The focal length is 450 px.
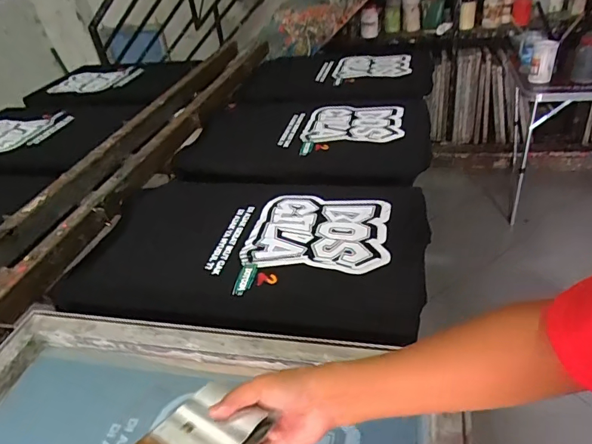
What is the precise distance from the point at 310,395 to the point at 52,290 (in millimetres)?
625

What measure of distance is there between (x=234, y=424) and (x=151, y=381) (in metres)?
0.26

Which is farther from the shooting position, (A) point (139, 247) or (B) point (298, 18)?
(B) point (298, 18)

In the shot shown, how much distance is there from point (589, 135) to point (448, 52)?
2.839 feet

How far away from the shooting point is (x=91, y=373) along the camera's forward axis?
66.1cm

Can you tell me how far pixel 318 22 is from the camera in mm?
2140

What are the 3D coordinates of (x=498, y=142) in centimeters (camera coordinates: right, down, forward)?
(115.9, -45.2, 253.3)

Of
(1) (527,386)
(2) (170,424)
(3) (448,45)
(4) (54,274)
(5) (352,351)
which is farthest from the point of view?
(3) (448,45)

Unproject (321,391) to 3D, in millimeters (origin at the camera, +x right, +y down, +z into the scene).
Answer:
(25, 164, 435)

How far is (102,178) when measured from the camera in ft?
3.78

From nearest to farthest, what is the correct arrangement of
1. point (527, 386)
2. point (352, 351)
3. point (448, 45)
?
point (527, 386) < point (352, 351) < point (448, 45)

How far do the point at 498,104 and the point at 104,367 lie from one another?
226.2cm

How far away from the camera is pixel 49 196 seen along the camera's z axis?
3.398ft

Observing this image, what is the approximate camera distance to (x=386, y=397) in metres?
0.43

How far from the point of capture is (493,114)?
2363 millimetres

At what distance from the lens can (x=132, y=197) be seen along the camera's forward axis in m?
1.02

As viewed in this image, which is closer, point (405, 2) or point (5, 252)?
point (5, 252)

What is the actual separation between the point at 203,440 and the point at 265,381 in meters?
0.07

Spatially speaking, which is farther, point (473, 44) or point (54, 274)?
point (473, 44)

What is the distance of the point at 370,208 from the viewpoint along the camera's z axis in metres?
0.90

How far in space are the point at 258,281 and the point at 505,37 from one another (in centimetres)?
207.9

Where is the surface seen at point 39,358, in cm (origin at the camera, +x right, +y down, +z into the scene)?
(-38.5, 20.5, 69.2)

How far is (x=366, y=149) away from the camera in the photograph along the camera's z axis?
117.7cm
